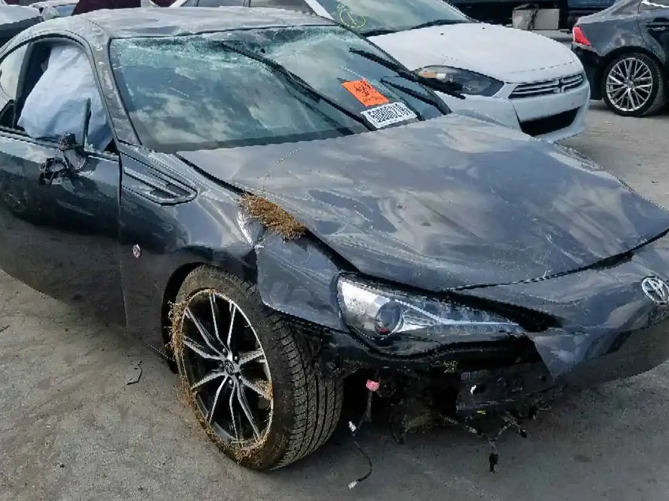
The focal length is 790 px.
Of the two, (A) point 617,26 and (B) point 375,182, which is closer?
(B) point 375,182

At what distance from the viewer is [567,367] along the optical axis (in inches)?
86.7

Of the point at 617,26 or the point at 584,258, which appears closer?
the point at 584,258

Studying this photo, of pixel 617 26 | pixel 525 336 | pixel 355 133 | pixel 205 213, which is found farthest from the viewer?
pixel 617 26

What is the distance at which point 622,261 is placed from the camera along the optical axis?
251 centimetres

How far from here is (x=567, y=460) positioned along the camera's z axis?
2752 millimetres

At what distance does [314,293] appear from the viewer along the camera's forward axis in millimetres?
2315

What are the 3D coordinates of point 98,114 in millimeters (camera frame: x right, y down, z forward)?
(-953, -547, 3178)

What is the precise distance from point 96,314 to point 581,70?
4635mm

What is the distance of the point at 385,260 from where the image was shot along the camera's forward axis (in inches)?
91.7

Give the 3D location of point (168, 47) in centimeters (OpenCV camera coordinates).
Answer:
(-72, -89, 345)

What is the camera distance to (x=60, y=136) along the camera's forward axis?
3.34 m

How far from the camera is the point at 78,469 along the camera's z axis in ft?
9.21

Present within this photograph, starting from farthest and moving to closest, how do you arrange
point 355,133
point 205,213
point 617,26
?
point 617,26
point 355,133
point 205,213

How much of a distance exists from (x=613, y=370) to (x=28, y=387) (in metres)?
2.38

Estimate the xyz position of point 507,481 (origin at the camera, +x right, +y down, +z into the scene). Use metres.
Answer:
(0.58, 0.77, 2.66)

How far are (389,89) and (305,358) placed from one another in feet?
5.66

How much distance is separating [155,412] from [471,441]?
1.24m

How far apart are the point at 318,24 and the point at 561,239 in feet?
6.84

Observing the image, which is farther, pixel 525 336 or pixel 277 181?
pixel 277 181

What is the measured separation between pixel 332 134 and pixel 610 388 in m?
1.50

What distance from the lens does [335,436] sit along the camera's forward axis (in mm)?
2924

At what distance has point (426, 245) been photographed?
2402 mm
